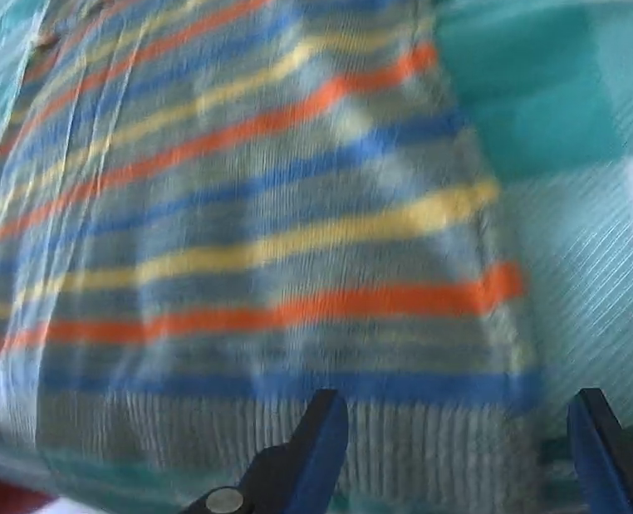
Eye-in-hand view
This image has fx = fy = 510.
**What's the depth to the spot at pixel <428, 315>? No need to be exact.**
Around 6 in

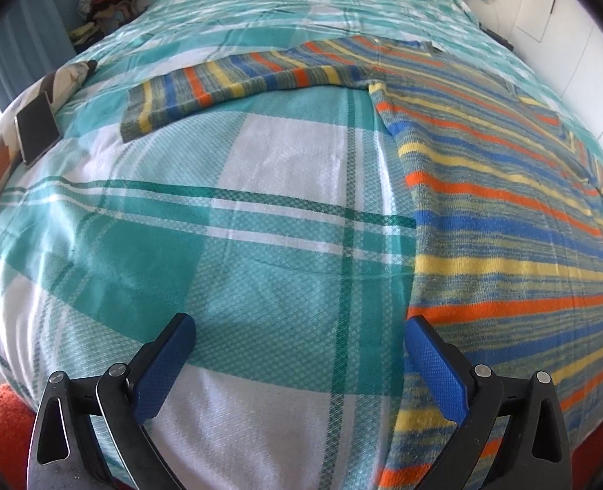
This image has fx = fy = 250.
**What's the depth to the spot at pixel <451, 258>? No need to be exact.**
Around 5 in

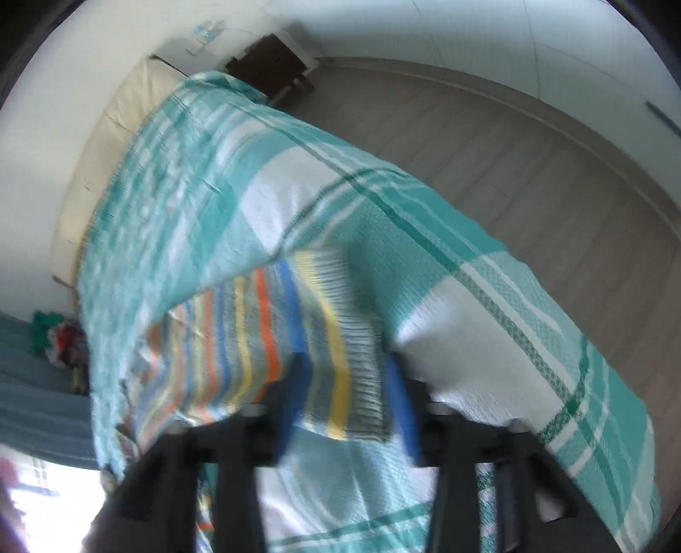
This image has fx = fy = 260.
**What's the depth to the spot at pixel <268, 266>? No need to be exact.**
Around 7 in

